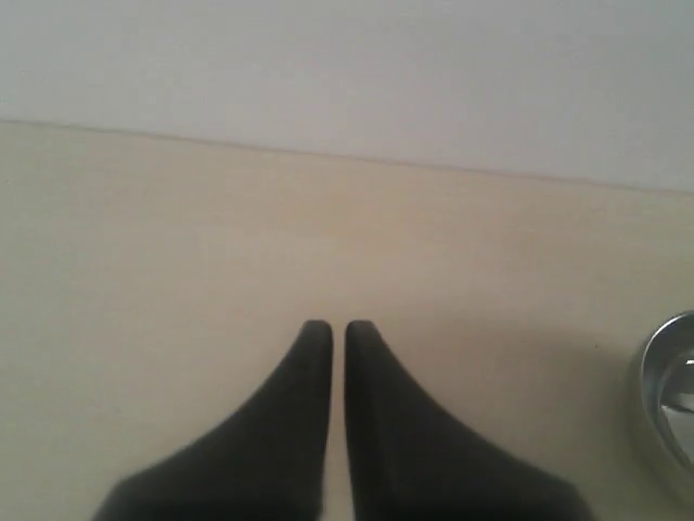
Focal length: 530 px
What's the camera's distance to the point at (583, 408)?
a. 74.7 cm b. 149.3 cm c. 37.4 cm
c
Distance from the smooth steel bowl at (672, 389) to the point at (232, 356)?
a. 63.5 cm b. 30.3 cm c. 133.3 cm d. 14.4 cm
b
Need to know the nearer one: the point at (52, 297) or the smooth steel bowl at (672, 389).
a. the smooth steel bowl at (672, 389) b. the point at (52, 297)
a
In this picture, how far from the camera is the point at (641, 127)?
a. 45.7 cm b. 21.8 cm
a
